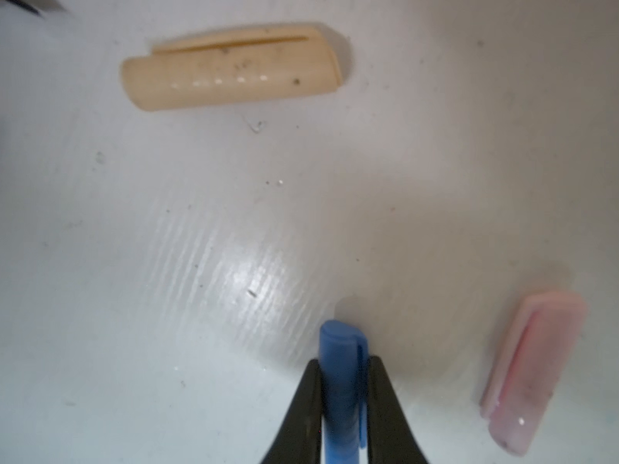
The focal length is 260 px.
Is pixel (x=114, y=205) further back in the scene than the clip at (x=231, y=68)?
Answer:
Yes.
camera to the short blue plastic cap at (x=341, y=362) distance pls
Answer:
84 millimetres.
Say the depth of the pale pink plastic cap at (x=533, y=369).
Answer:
82 millimetres.
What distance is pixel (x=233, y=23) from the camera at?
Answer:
77 millimetres.
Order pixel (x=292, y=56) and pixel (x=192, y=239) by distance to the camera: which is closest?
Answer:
Pixel (x=292, y=56).
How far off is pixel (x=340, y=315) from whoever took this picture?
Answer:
94 millimetres.
